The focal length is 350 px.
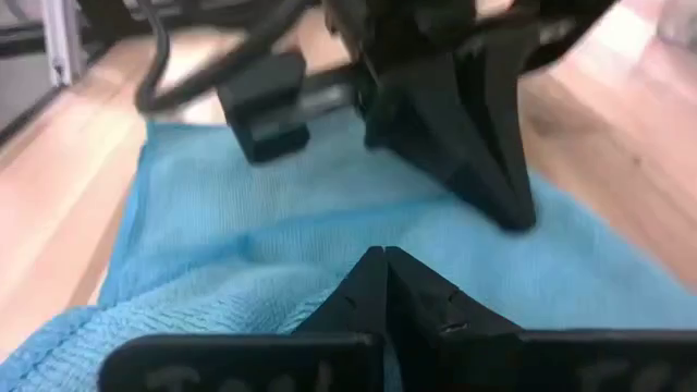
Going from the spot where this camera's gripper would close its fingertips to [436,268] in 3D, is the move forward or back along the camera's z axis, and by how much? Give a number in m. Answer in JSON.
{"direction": "forward", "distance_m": 0.025}

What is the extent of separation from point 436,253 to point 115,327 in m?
0.114

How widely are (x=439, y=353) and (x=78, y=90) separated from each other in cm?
39.8

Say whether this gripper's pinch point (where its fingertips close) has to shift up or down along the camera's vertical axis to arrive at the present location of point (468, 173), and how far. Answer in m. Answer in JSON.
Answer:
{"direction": "up", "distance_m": 0.028}

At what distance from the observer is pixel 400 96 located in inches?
5.37

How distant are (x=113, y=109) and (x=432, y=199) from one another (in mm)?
273

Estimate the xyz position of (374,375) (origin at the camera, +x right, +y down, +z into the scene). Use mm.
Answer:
(3, 18, 35)

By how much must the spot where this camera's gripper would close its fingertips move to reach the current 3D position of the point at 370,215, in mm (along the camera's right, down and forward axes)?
(0, -11, 53)

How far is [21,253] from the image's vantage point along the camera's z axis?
7.07 inches

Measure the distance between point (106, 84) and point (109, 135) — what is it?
109mm

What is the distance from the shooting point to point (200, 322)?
0.109 metres

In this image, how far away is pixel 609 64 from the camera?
0.236 metres

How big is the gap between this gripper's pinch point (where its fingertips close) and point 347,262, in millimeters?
38

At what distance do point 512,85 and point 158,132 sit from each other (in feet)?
0.642

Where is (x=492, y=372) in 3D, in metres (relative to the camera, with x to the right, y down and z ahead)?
(0.018, 0.021, 0.043)

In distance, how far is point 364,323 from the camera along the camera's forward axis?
0.061 meters

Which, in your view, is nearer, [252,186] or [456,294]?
[456,294]

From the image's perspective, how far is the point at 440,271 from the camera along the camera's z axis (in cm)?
13.3

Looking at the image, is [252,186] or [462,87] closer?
[462,87]

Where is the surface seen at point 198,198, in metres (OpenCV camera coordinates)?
(-0.077, 0.001, 0.180)

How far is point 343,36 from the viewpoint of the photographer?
0.159 m

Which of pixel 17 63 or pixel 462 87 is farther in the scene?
pixel 17 63

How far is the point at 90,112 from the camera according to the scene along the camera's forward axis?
0.288m

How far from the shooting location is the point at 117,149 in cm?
24.0

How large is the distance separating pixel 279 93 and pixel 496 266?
0.102 m

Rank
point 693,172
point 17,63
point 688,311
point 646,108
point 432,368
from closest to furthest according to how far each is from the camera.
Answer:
1. point 432,368
2. point 688,311
3. point 693,172
4. point 646,108
5. point 17,63

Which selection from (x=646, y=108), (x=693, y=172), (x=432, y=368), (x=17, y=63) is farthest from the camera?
(x=17, y=63)
